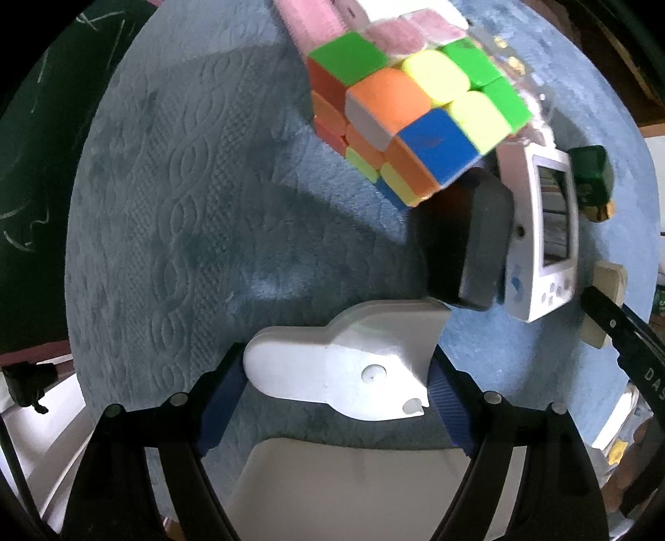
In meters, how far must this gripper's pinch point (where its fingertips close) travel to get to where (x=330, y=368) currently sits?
0.038

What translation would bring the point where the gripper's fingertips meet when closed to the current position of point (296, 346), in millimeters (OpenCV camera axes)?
(-13, -10, -39)

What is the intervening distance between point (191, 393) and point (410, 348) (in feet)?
0.266

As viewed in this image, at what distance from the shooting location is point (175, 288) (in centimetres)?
9.8

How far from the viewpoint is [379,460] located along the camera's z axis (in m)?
0.112

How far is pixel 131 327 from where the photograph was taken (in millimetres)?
101

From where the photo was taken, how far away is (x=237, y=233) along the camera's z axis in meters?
0.096

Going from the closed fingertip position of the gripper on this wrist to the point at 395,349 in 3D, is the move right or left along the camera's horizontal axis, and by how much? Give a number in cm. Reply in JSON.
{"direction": "right", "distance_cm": 2.3}

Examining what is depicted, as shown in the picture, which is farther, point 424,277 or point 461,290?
point 424,277

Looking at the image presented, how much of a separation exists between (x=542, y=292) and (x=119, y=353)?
0.703ft

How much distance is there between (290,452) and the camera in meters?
0.109

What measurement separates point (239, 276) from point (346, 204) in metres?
0.051

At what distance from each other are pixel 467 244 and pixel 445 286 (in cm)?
1.9

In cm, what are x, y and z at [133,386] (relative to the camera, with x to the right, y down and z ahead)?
(-11.8, 6.4, 10.6)

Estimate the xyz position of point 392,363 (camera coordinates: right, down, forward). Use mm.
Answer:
(23, 33, 93)

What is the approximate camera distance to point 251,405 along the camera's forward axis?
0.354 feet

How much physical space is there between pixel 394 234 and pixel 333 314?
40 millimetres

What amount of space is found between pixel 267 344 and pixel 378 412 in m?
0.055

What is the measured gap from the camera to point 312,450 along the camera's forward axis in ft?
0.367

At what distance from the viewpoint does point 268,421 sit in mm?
110

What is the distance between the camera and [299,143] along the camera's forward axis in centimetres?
9.1

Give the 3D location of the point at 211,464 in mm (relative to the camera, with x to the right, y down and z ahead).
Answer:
(-76, 116, 115)

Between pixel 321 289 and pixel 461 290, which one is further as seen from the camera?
pixel 321 289

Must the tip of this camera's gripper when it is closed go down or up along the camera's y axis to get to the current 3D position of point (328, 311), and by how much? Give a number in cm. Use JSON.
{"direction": "up", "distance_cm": 2.2}

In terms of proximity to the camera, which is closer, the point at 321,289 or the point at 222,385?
the point at 222,385
